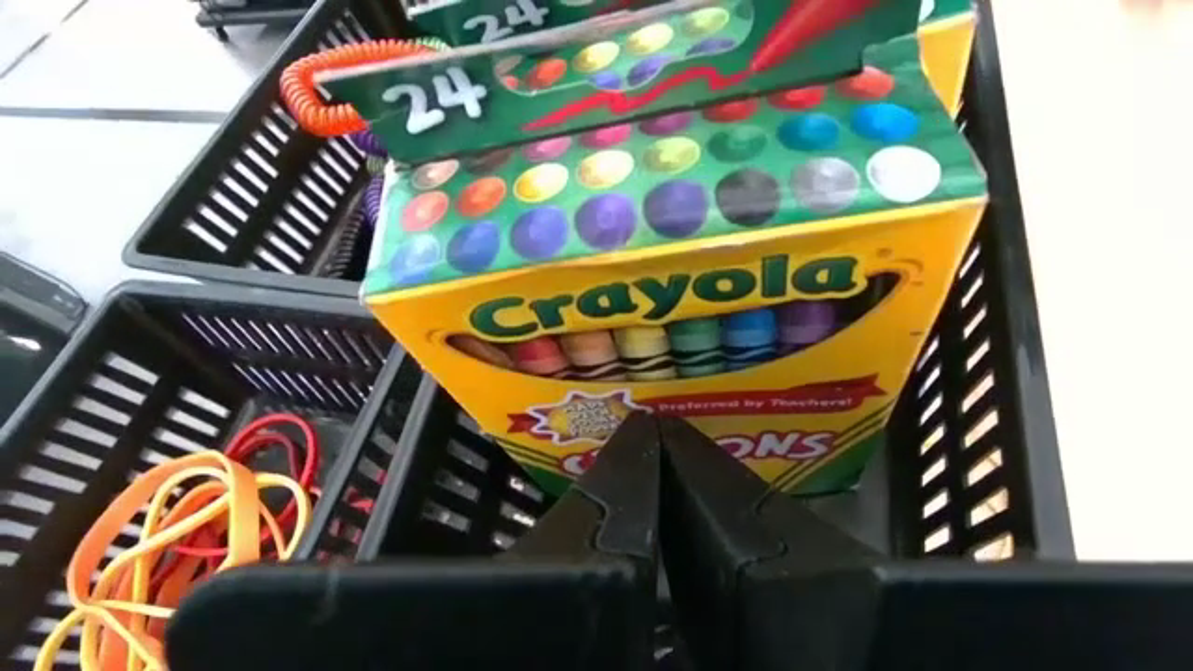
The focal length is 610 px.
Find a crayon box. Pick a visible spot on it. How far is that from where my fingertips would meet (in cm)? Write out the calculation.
Where the fingertips would meet: at (657, 447), depth ≈ 11.0 cm
Crayon box: at (681, 261), depth ≈ 7.4 cm
Forward = object depth − fingertip depth = 7.4 − 11.0 = -3.6 cm
Right of the fingertips ≈ 0.0 cm
Down from the fingertips ≈ -2.9 cm
Distance = √(forward² + right² + down²) = √((-3.6)² + 0.0² + (-2.9)²) = 4.6 cm
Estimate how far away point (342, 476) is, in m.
0.121
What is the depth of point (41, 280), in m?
1.958
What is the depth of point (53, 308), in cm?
190.4
